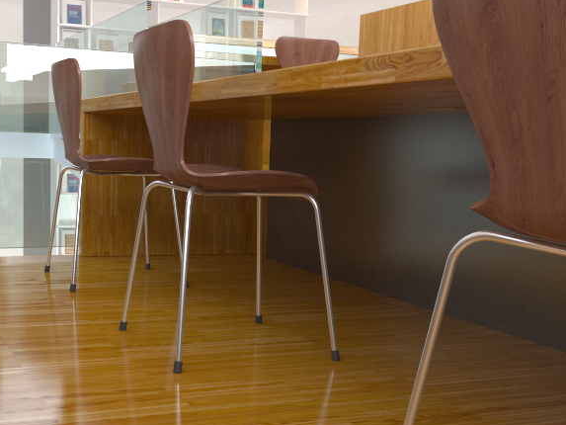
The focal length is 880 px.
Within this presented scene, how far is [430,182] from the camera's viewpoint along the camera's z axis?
100 inches

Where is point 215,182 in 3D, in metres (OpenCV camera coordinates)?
(-0.14, -0.06, 1.78)

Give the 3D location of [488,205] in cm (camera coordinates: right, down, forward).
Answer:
(23, -1, 100)

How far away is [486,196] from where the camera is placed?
7.63ft

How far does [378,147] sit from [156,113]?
108cm

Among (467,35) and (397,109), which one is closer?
(467,35)

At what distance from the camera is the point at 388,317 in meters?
2.40

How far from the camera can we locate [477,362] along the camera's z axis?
1.93 m

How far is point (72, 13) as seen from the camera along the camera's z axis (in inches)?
357

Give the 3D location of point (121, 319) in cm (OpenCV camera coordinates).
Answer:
(-39, 26, 209)

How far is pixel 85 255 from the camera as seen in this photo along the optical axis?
3.38 meters

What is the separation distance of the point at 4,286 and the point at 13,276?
200 millimetres

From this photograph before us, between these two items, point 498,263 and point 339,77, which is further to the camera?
point 498,263

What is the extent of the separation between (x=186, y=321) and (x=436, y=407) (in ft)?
2.76

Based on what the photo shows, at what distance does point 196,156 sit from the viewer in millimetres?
3545

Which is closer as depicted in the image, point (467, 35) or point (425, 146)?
point (467, 35)

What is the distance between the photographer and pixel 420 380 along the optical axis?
3.50 ft

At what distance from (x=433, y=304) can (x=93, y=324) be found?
3.22 ft

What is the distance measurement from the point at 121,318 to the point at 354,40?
10041 mm

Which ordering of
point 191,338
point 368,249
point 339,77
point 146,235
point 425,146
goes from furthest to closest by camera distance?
point 146,235
point 368,249
point 425,146
point 191,338
point 339,77

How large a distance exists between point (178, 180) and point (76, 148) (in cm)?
91

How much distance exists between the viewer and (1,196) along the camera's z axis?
128 inches

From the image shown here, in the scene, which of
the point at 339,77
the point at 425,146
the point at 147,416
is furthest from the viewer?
the point at 425,146
